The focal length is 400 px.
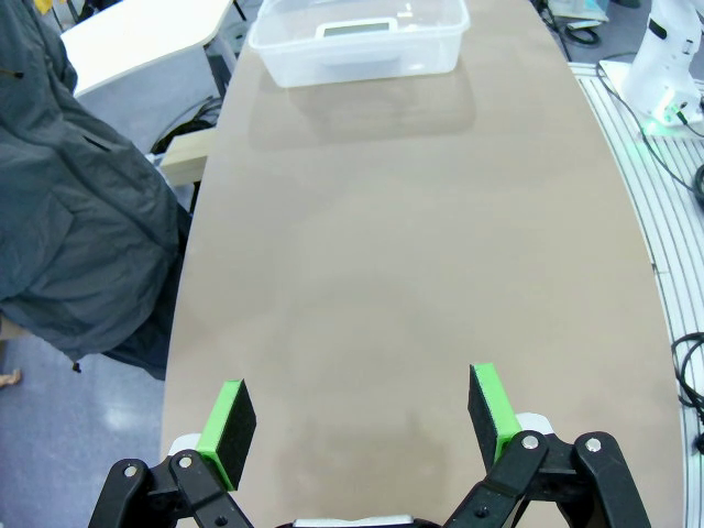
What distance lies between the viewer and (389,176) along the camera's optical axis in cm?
50.2

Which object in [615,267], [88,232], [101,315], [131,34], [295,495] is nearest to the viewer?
[295,495]

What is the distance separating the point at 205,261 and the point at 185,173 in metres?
1.261

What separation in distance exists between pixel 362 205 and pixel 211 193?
219mm

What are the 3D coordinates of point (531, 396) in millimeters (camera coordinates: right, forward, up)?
(182, 369, -129)

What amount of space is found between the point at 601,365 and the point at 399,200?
0.306 meters

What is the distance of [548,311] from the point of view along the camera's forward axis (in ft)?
1.317

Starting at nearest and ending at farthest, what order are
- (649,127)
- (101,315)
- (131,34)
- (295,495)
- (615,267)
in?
1. (295,495)
2. (615,267)
3. (101,315)
4. (649,127)
5. (131,34)

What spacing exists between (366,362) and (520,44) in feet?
1.961

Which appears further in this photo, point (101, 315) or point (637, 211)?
point (637, 211)

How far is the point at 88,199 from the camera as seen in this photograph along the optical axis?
1.476ft

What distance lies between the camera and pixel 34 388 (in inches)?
56.91

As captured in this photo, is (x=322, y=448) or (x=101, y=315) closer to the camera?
(x=322, y=448)

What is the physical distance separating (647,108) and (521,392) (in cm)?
69.3

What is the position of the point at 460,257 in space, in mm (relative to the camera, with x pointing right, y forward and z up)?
(120, 443, 14)

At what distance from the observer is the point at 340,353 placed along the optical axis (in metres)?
0.417

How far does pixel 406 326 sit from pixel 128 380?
144.0 centimetres

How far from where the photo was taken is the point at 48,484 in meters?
1.244

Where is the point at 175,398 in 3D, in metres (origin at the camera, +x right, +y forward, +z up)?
(-0.209, 0.418, -0.150)

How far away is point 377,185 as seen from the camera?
498 millimetres

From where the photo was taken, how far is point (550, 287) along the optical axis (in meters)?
0.412

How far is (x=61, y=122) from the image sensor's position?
40.2 centimetres
